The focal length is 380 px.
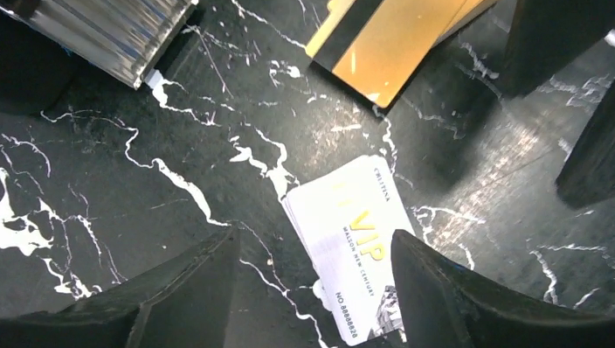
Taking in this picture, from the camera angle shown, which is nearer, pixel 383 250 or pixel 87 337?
pixel 87 337

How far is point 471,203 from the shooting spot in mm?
212

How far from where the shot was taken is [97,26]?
188 millimetres

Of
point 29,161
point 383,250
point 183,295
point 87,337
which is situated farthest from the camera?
point 29,161

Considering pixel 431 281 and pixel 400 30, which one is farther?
pixel 400 30

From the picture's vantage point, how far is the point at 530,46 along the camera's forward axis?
0.156 metres

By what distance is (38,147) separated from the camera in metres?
0.236

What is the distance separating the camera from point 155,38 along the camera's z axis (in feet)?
0.703

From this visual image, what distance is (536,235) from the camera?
0.207m

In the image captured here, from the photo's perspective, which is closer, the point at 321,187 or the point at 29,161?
the point at 321,187

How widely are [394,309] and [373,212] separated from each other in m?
0.051

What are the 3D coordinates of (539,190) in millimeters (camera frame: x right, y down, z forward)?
(132, 9, 209)

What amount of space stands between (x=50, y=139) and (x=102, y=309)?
0.686 ft

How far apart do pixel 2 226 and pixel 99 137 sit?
0.082 m

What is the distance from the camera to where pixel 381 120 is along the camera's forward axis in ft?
0.720

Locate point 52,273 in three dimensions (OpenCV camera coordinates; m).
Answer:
(-0.155, 0.061, 0.230)

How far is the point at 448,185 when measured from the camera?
8.41 inches

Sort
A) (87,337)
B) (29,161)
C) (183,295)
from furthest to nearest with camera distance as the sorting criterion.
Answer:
1. (29,161)
2. (183,295)
3. (87,337)

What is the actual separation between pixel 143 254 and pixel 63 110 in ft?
0.333

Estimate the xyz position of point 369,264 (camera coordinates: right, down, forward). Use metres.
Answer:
(0.033, 0.047, 0.194)

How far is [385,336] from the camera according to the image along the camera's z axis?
0.692ft

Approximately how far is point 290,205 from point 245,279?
5.6 centimetres

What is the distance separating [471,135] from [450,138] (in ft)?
0.039
